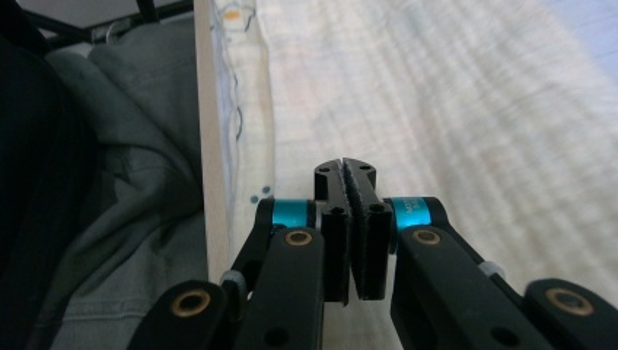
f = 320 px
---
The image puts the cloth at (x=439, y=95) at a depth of 139 mm.
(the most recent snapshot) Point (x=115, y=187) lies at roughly 244 mm from the camera.
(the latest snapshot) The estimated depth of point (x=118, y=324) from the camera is 184 mm.
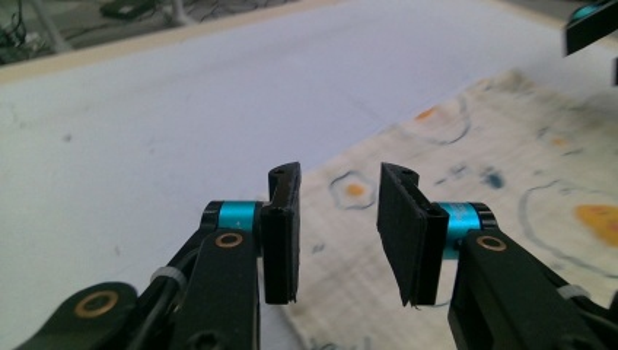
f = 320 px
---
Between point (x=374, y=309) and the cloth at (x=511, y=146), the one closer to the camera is point (x=374, y=309).
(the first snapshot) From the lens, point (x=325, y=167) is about 106 mm away.
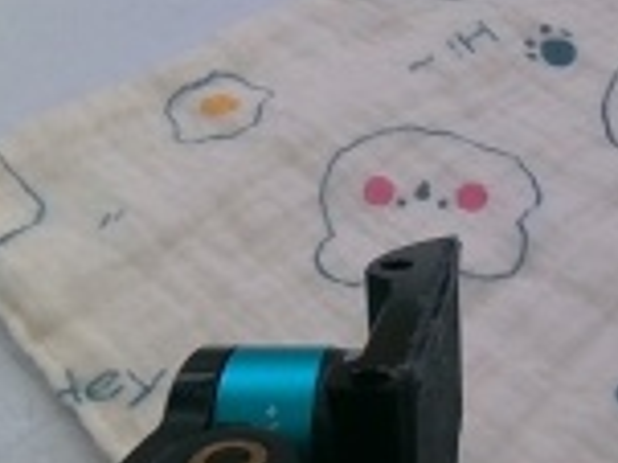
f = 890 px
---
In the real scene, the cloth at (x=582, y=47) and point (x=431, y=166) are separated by 69 mm, point to point.
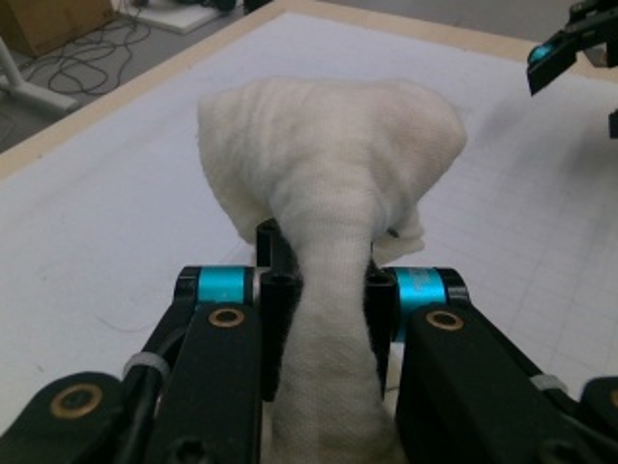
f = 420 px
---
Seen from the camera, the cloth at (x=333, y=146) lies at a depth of 95 mm.
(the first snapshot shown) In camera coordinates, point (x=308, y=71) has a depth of 160 mm.
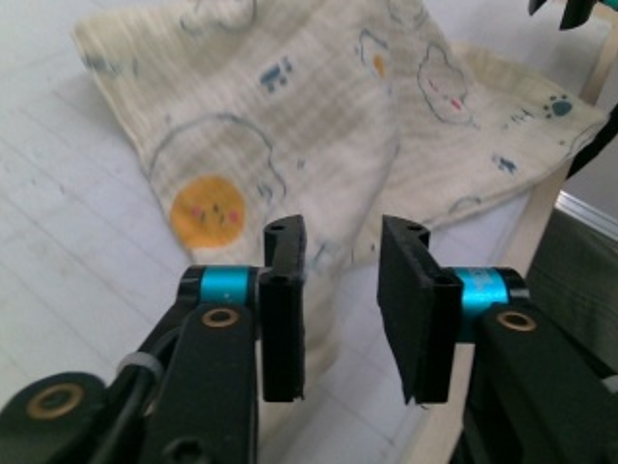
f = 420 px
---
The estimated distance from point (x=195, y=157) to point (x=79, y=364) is 99 mm.
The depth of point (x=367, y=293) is 180 mm.
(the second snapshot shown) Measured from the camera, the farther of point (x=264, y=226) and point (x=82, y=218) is point (x=82, y=218).
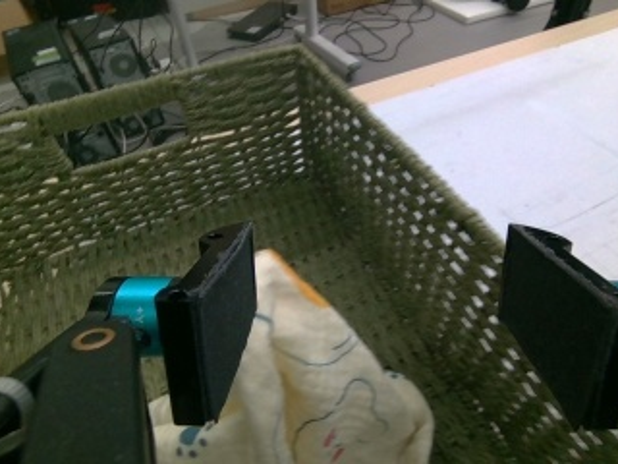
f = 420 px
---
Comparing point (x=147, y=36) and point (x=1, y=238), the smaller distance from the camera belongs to point (x=1, y=238).
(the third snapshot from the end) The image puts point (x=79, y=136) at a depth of 396 mm.
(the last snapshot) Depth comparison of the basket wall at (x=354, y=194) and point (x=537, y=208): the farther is point (x=537, y=208).
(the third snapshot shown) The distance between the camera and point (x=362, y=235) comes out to 205 mm.
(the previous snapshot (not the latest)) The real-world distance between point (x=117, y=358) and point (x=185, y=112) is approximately 116 mm.
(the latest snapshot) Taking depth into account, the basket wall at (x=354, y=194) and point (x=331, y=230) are 49 mm apart.
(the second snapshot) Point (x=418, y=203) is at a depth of 79 mm.
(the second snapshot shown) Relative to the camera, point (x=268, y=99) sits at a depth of 249 mm.
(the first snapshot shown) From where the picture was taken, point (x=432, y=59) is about 150 mm away.
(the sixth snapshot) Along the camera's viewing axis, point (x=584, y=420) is 69 mm out.
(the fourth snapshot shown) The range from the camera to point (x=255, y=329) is 67 mm.
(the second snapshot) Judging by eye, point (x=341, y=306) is 144 mm from the camera.
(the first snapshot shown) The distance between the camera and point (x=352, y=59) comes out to 159 mm.
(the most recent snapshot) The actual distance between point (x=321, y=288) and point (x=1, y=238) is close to 220 mm.
